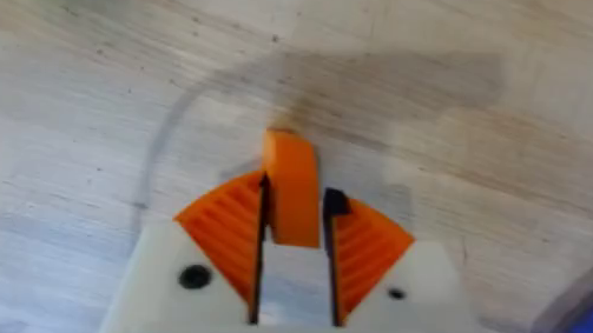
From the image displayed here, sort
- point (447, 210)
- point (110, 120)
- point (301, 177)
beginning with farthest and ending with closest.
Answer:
point (447, 210)
point (110, 120)
point (301, 177)

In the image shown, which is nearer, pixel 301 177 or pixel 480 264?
pixel 301 177

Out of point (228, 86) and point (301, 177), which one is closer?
point (301, 177)

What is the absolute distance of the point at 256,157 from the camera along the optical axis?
0.257m

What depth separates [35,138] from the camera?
0.248 metres

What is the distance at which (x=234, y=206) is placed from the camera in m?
0.174

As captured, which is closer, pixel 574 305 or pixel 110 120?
pixel 110 120

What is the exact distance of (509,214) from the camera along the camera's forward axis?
0.272 meters

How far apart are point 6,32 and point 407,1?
226mm

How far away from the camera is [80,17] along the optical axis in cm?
23.9

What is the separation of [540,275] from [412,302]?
19.2 centimetres

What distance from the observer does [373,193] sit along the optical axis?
0.265 metres

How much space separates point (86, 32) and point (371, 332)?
0.221 meters

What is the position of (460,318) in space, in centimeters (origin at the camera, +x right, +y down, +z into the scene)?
(4.8, 4.5, 12.7)

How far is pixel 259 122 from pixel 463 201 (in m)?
0.135

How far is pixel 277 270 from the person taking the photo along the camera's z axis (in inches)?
10.60

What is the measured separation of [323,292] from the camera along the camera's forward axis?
10.76 inches

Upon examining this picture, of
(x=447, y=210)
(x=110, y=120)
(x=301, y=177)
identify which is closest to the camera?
(x=301, y=177)

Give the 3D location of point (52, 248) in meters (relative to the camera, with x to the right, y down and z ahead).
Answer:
(-0.148, 0.050, 0.259)

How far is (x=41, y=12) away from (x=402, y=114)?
212mm

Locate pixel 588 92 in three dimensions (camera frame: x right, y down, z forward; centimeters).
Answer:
(17.6, -4.5, 26.3)

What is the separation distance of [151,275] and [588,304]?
0.286 m

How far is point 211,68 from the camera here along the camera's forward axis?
0.248 meters
